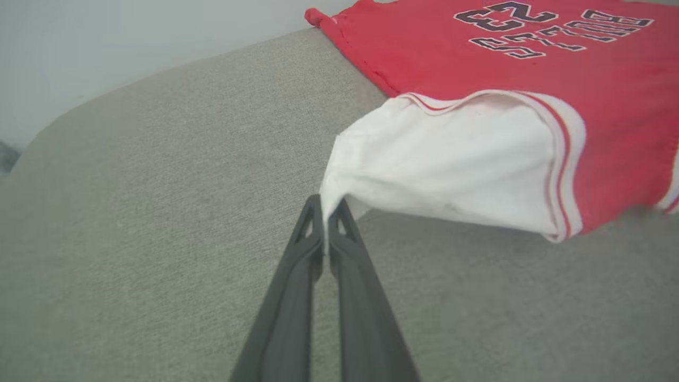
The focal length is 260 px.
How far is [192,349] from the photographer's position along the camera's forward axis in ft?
0.473

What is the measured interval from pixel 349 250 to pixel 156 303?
15.6 centimetres

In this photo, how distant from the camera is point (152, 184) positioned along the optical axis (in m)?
0.216

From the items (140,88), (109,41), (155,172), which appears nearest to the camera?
(155,172)

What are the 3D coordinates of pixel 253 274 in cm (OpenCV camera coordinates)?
(-5.3, 5.7, 16.2)

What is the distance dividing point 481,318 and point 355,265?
11.2cm

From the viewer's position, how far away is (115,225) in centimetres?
19.8

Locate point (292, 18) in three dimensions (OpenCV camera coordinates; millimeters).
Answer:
(-89, -321, 498)

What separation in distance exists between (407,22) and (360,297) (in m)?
0.351

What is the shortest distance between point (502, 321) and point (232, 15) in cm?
57.8

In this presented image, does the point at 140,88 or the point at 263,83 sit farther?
the point at 140,88

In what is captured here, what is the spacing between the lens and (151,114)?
279mm

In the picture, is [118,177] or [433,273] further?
[118,177]

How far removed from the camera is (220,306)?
15.4cm

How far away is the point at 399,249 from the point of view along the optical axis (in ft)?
0.523

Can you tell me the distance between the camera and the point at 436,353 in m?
0.132

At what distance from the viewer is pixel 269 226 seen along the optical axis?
0.177 m

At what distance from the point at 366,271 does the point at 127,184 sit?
9.66 inches

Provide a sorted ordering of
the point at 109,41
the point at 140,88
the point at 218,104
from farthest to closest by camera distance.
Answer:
1. the point at 109,41
2. the point at 140,88
3. the point at 218,104

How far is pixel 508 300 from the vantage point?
0.140m

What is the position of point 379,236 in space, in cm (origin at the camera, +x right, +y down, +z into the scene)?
(2.6, 3.4, 16.4)

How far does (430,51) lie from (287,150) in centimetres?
17.8

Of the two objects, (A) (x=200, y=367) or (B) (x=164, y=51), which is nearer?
(A) (x=200, y=367)
